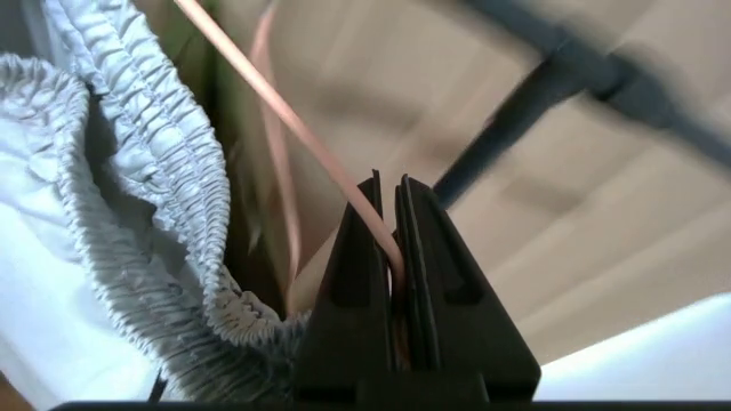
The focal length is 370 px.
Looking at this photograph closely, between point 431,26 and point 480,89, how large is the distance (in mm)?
122

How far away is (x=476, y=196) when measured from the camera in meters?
0.711

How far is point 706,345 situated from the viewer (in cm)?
74.8

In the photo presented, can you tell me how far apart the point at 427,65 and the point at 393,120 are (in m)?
0.099

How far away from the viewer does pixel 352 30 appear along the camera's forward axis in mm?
446

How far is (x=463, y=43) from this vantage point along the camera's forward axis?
1.520 feet

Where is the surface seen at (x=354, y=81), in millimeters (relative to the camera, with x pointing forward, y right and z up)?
(501, -12, 168)

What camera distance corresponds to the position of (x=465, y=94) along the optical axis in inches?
20.58

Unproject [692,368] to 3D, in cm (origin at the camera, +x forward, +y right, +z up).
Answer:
(75.9, 67.8, -33.4)

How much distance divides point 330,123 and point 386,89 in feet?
0.334

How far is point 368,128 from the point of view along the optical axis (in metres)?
0.568

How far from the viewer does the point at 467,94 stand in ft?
1.716

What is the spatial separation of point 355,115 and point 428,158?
0.149 meters

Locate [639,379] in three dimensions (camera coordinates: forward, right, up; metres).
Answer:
(0.839, 0.628, -0.396)

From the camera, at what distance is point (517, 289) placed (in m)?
0.848

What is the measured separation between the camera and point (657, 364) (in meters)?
0.814
